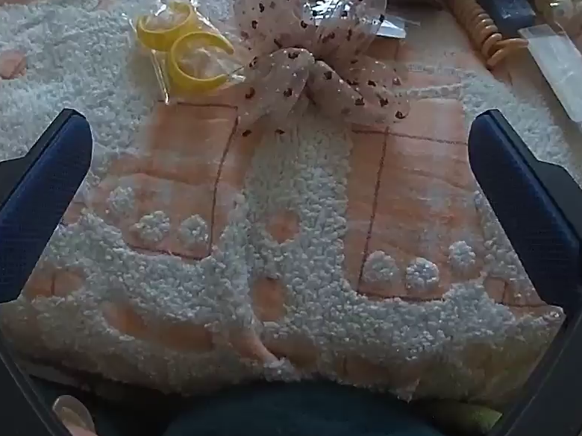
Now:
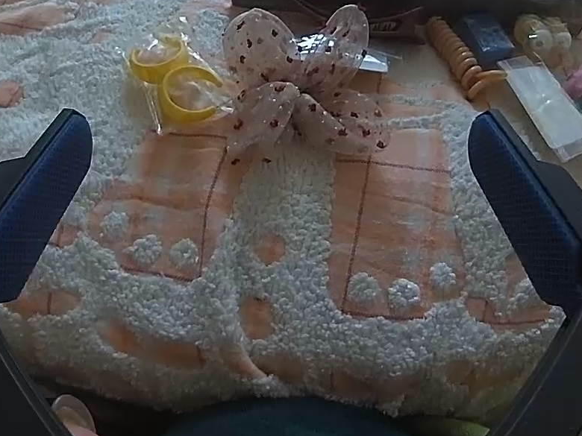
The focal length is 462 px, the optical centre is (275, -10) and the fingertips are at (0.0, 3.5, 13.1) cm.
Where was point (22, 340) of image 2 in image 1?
[26, 323]
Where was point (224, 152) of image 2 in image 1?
[235, 123]
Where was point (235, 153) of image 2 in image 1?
[246, 124]
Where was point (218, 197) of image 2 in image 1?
[229, 171]
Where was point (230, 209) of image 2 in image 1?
[241, 184]
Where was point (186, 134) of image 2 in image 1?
[196, 104]
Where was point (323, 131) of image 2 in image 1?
[339, 101]
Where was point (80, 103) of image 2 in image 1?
[85, 73]
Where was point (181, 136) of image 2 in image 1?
[190, 105]
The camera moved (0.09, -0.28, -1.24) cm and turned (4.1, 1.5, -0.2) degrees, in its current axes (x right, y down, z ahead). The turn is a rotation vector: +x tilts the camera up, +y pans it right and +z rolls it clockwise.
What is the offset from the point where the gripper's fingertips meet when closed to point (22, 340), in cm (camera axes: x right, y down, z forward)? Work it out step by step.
Match in image 1: (26, 323)
Lens distortion: too large to triangulate
Estimated depth ≈ 14.3 cm
Right of the camera ≈ -11.8 cm
Down from the camera ≈ 16.3 cm
From the fingertips = (right, down, depth) − fingertips = (-11.8, 16.3, 14.3) − (0.0, 3.5, 13.1) = (-11.8, 12.8, 1.2) cm
Is that point where the fingertips would close? no
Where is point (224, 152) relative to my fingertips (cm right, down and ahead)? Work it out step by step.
Match in image 1: (235, 123)
Lens distortion: small
Corrected for the turn = (235, 123) rotated by (-4.1, -1.5, 0.2) degrees = (221, 160)
Shift in y = 160 − 152 = 8 px, too small to triangulate
Estimated depth ≈ 23.0 cm
Right of the camera ≈ -2.7 cm
Down from the camera ≈ 8.5 cm
From the fingertips = (right, down, depth) − fingertips = (-2.7, 8.5, 23.0) − (0.0, 3.5, 13.1) = (-2.7, 5.0, 9.9) cm
Is that point where the fingertips would close? no
